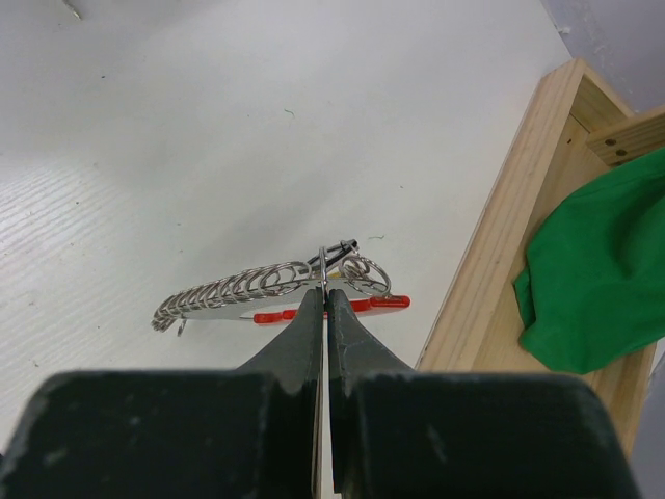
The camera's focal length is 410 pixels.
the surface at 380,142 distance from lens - 15 inches
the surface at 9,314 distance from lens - 10 inches
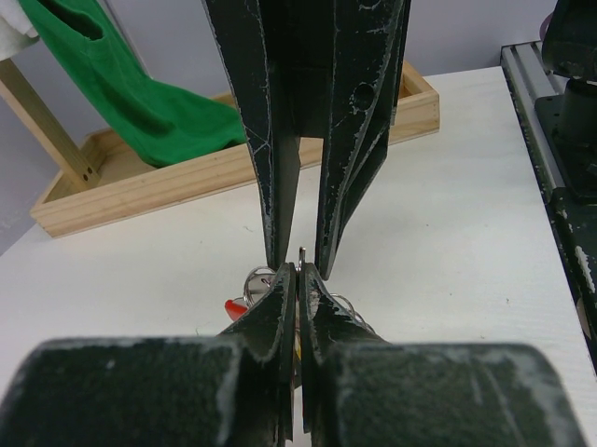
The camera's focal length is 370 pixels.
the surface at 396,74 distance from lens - 6 inches
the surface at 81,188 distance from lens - 23 inches
